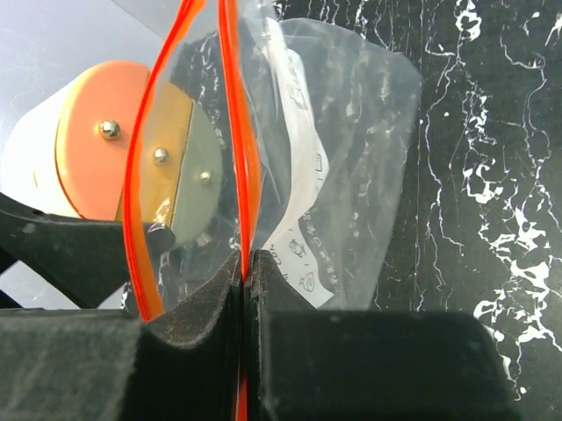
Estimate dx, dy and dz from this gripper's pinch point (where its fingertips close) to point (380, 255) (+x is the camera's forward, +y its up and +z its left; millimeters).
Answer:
(263, -30, -120)

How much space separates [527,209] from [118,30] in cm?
75.0

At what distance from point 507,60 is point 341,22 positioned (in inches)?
9.41

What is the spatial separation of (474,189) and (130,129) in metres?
0.376

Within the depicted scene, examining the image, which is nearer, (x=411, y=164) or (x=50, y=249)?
(x=50, y=249)

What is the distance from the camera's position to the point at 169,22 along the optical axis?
2.504ft

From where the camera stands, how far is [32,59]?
60.2cm

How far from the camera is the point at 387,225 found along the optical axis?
16.44 inches

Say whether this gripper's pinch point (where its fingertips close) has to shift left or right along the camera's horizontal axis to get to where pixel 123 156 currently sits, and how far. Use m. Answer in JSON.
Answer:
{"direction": "left", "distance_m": 0.166}

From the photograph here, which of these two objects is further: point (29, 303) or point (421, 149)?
point (29, 303)

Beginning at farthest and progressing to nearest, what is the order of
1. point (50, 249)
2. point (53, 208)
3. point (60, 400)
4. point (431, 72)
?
point (431, 72) > point (53, 208) > point (50, 249) > point (60, 400)

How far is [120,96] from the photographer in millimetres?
431

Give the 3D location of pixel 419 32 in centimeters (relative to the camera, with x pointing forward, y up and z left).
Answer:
(46.5, 21.6, -16.7)

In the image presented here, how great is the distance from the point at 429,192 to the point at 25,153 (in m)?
0.454

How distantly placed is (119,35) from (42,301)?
1.685 feet

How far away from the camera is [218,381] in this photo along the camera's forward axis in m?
0.075

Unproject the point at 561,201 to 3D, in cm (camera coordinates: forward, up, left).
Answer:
(33.2, 0.8, -24.1)

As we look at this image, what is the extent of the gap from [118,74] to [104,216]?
16.6 cm

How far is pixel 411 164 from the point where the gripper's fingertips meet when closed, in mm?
321

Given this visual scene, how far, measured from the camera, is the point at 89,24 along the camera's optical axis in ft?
2.242

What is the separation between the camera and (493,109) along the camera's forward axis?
387 millimetres

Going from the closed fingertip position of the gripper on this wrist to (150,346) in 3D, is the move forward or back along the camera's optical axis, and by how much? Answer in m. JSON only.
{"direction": "back", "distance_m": 0.109}

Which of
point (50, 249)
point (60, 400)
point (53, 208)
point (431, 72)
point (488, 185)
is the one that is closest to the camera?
point (60, 400)

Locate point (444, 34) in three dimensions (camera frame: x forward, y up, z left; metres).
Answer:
(0.444, 0.203, -0.189)

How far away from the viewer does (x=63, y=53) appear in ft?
2.112

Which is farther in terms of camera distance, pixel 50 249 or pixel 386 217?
pixel 386 217

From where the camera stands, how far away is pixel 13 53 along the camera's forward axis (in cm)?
58.0
